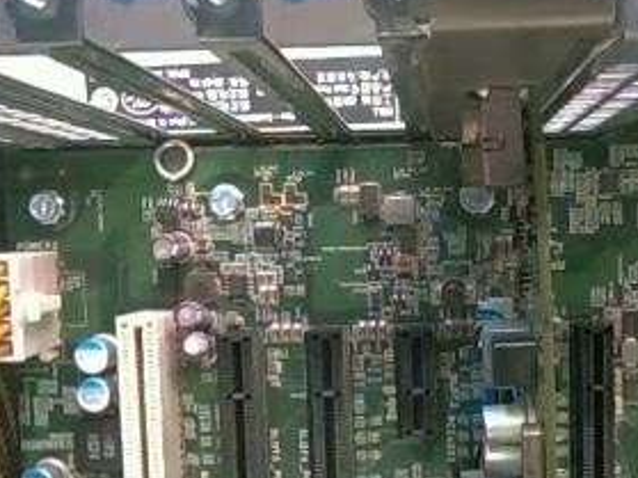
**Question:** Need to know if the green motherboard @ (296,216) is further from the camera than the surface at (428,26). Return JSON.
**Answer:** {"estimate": true}

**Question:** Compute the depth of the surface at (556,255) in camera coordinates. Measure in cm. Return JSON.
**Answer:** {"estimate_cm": 20.6}

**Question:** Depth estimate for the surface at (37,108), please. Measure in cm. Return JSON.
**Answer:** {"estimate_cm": 15.9}

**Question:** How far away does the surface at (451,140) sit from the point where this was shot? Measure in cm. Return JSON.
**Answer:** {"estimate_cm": 20.8}

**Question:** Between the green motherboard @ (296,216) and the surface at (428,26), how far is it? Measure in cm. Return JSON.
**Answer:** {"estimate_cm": 11.4}

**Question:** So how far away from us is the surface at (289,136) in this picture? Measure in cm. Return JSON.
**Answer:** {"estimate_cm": 21.2}

